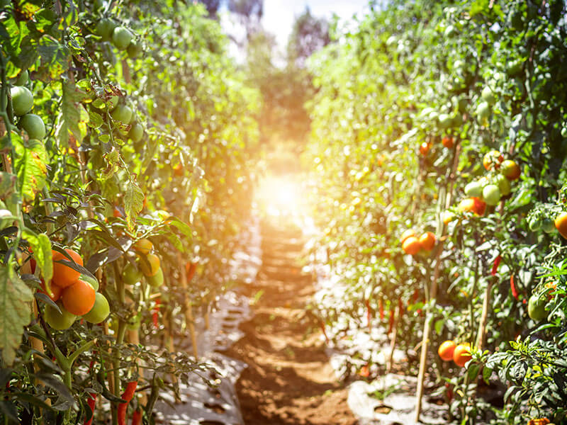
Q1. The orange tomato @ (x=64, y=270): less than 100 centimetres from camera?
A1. yep

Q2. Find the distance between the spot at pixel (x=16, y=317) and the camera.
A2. Close to 63.6 centimetres.

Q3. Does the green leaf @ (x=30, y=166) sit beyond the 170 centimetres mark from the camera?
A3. nope

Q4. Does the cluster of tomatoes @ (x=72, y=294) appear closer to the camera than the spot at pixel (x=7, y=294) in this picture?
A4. nope

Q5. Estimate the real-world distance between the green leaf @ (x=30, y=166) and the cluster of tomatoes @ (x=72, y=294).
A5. Somewhere around 24.4 centimetres.

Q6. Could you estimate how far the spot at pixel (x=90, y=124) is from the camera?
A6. 90.2 centimetres, roughly.

